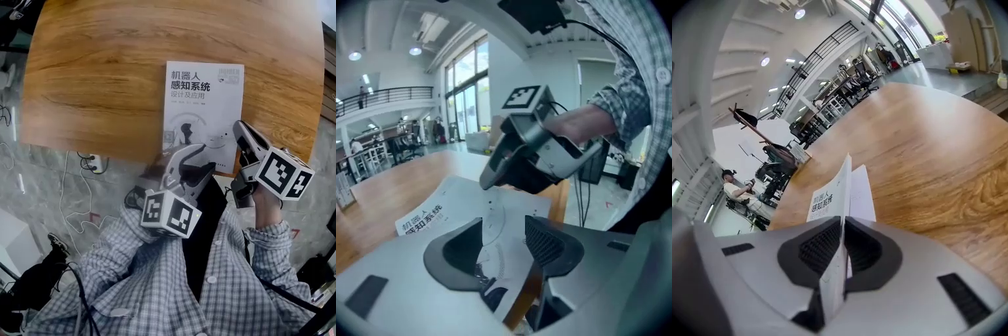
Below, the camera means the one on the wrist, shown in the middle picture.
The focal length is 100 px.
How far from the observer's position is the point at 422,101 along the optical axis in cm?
339.3

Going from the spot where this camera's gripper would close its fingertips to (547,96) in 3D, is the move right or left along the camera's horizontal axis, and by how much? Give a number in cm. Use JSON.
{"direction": "right", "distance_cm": 5.4}

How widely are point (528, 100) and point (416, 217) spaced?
11.60 inches

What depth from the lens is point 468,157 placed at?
57.0 centimetres

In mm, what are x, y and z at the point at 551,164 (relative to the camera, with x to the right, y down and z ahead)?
(52, -4, 104)

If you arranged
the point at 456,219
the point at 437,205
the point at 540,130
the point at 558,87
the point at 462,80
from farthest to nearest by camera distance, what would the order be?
the point at 462,80 > the point at 558,87 > the point at 437,205 > the point at 456,219 > the point at 540,130

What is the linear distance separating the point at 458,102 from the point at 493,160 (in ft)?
15.68

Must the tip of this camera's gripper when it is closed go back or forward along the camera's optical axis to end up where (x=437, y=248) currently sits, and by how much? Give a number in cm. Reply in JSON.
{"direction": "back", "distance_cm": 6.5}

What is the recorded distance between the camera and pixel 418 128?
220.2 centimetres

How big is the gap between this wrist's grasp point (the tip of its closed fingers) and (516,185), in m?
0.06

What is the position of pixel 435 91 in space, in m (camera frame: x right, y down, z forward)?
(-3.391, -3.756, 3.549)

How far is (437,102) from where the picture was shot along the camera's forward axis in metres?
3.69

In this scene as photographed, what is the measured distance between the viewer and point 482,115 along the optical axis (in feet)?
10.62

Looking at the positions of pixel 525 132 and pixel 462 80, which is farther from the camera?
pixel 462 80

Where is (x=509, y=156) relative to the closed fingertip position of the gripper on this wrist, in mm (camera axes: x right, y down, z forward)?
(0, -69, 27)

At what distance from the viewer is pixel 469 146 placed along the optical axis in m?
3.07

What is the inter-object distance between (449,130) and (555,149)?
16.706 ft

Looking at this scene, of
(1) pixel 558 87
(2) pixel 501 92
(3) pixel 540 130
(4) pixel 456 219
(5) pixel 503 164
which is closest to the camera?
(3) pixel 540 130

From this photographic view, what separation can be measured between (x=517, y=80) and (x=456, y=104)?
9.442 feet

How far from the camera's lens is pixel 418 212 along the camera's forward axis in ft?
0.57

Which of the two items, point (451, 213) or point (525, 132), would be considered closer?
point (525, 132)

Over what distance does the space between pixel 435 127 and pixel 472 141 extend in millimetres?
2763

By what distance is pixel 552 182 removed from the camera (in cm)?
14.5

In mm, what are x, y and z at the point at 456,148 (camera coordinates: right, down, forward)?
(-1560, -645, 3089)

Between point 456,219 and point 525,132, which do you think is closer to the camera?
point 525,132

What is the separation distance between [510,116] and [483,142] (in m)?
2.61

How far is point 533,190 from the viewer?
15.9 centimetres
